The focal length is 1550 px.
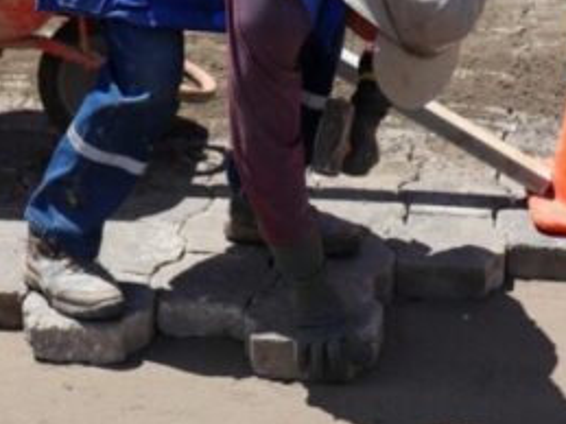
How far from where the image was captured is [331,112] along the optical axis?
12.5ft

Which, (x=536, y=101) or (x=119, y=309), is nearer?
(x=119, y=309)

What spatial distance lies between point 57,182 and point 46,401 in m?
0.55

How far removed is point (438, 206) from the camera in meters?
4.67

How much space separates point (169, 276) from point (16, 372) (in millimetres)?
504

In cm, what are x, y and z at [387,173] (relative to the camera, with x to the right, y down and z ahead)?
(33, -12, 492)

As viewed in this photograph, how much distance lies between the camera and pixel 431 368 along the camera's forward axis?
3975 mm

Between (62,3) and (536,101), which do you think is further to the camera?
(536,101)

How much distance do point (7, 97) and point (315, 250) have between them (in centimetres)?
227

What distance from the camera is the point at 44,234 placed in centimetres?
401

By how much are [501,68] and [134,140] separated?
2427 mm

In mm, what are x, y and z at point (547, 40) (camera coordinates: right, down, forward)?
(1076, -698, 6279)

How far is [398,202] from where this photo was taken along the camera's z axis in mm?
4689

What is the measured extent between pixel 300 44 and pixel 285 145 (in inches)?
9.6

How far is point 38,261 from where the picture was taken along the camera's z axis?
4.04 m

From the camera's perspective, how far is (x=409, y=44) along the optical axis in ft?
10.9

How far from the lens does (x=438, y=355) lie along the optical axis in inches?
159

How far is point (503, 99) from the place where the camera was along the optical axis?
220 inches

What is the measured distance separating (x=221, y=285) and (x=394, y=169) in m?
1.01

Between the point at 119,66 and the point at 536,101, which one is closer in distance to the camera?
the point at 119,66

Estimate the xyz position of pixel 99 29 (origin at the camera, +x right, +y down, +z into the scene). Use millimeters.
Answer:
(-553, -550, 4671)

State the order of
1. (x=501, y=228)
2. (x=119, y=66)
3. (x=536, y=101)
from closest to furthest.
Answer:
(x=119, y=66) < (x=501, y=228) < (x=536, y=101)

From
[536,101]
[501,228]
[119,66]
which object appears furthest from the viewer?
[536,101]
